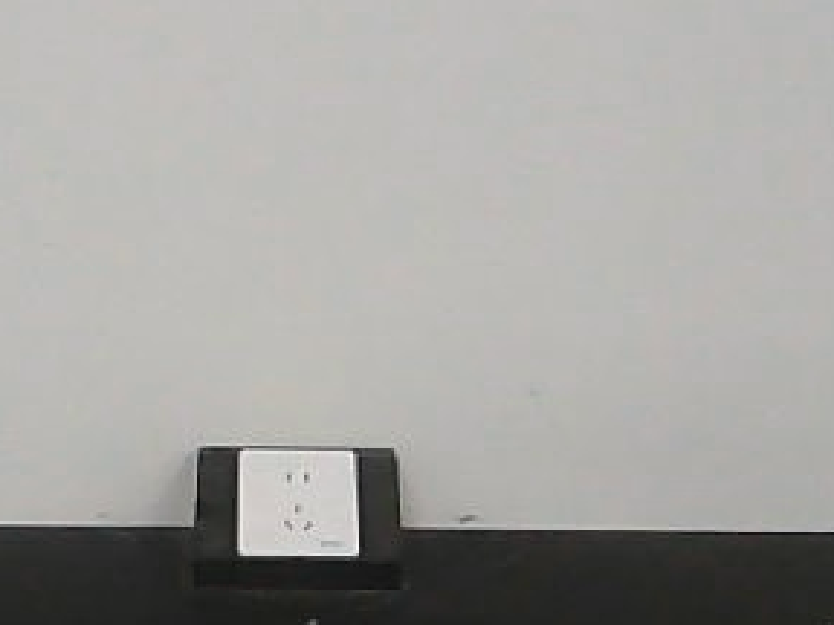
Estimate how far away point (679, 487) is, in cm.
106.7
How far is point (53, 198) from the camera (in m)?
0.976
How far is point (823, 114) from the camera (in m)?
0.955
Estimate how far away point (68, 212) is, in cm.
98.3
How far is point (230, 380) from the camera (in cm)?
104.0
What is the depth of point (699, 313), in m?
1.008
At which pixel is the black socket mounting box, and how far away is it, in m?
(380, 565), 0.990 m
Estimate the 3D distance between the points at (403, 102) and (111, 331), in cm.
26.2
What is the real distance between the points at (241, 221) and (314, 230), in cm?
5.1
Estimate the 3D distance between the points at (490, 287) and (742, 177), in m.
0.187
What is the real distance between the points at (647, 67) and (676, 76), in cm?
2.2
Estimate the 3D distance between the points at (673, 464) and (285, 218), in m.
0.348
